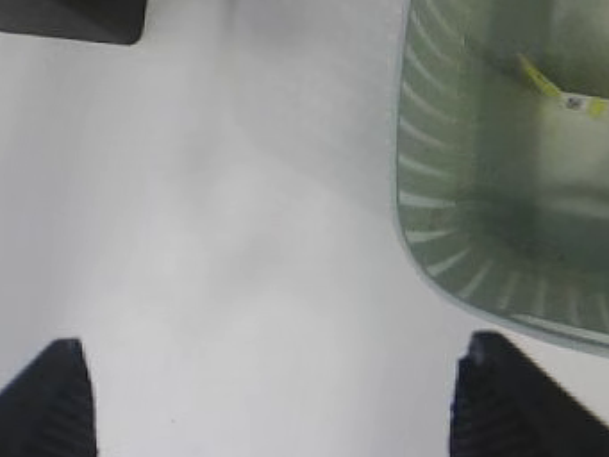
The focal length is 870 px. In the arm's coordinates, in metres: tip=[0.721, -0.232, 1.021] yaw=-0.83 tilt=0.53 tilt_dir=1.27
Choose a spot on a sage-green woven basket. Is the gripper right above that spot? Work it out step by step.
Sage-green woven basket: pixel (486, 282)
Where the gripper would land: (422, 256)
Error right in the image ~ 0.025 m
Error up in the image ~ -0.005 m
Image right, in the arm's axes = (cos(yaw), sin(yaw)) = (cos(-0.83), sin(-0.83)) = (0.675, -0.738)
Image up, in the arm's axes = (-sin(yaw), cos(yaw)) = (0.738, 0.675)
Move = error right * image right + error up * image up = 0.025 * (0.675, -0.738) + (-0.005) * (0.738, 0.675) = (0.013, -0.022) m
Goal = tip + move = (0.721, -0.232) + (0.013, -0.022) = (0.734, -0.254) m
Length of the move = sqrt(0.013**2 + (-0.022)**2) = 0.026 m
Lined up (within 0.02 m)? 0.026 >= 0.02, so no
